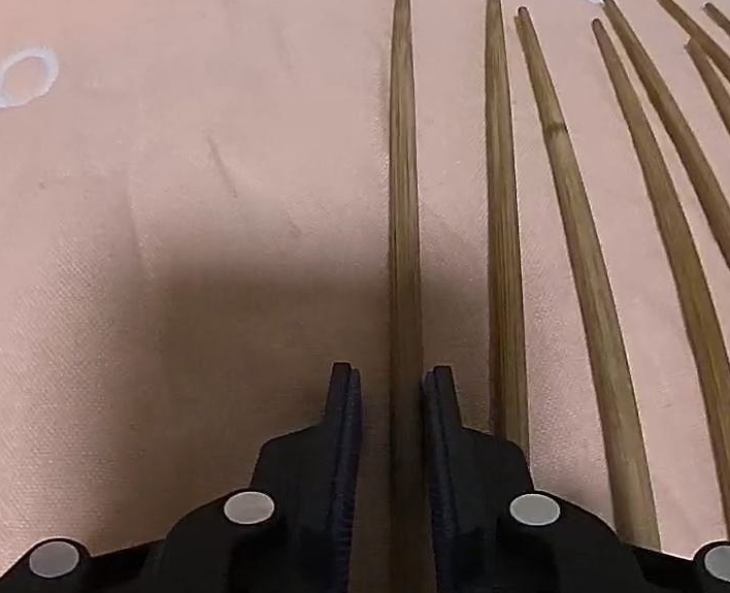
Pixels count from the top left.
| the point at [345, 93]/the point at [269, 401] farther from lens | point at [345, 93] |
| nearer to lens (the point at [342, 354] / the point at [404, 570]) | point at [404, 570] |
| true distance the point at [269, 401] to the point at [486, 208] (cm) | 8 |
